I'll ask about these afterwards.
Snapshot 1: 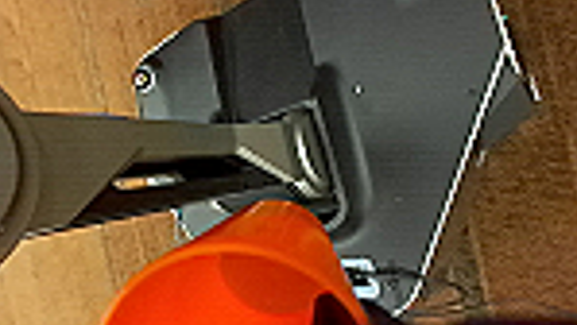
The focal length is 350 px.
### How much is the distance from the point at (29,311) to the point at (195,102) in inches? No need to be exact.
It's about 73 inches.

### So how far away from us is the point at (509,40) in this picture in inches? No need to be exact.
15 inches or so.

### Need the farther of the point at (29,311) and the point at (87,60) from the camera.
The point at (29,311) is further away.

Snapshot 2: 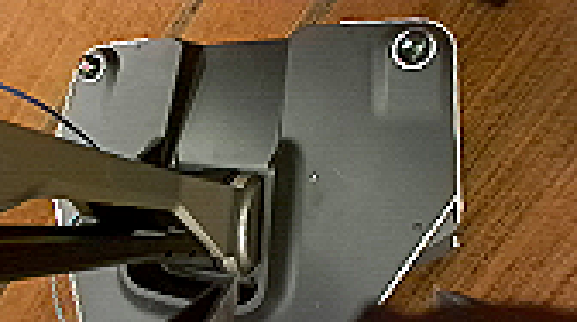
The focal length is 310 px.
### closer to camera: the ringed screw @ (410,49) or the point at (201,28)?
Closer: the ringed screw @ (410,49)

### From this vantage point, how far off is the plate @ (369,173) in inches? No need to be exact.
Around 16 inches.

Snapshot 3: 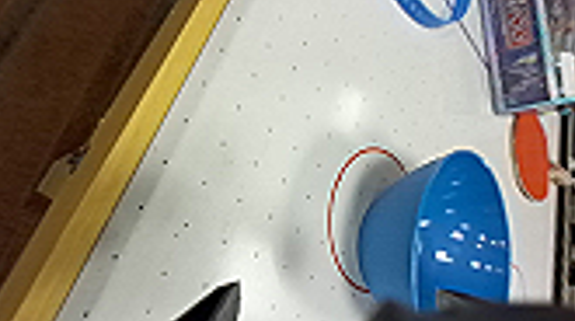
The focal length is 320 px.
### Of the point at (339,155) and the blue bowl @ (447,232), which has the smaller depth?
It looks like the point at (339,155) is nearer.

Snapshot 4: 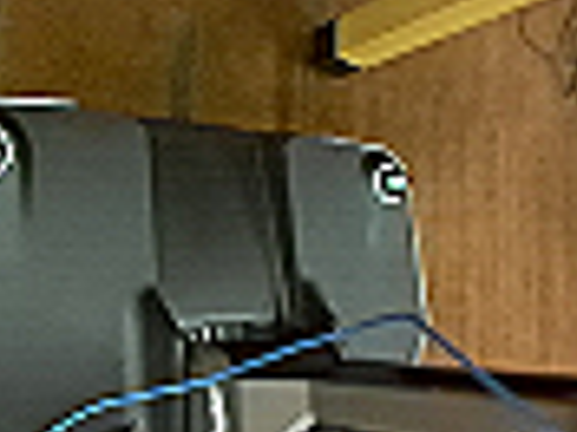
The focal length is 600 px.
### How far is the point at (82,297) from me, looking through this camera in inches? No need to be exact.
The point at (82,297) sits about 22 inches away.

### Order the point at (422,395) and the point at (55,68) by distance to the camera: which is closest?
Closer: the point at (422,395)

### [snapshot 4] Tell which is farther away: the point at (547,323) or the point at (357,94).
The point at (547,323) is further away.

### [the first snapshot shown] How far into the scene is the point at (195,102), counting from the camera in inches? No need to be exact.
I'd estimate 25 inches.

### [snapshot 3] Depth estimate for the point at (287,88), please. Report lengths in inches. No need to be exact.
Roughly 9 inches from the viewpoint.

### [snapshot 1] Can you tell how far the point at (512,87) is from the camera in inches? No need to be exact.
15 inches, roughly.

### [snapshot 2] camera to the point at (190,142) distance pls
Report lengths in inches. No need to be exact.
Somewhere near 19 inches.

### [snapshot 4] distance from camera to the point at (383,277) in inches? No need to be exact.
Roughly 32 inches.

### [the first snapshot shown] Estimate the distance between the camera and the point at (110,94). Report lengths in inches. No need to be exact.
The depth is 48 inches.

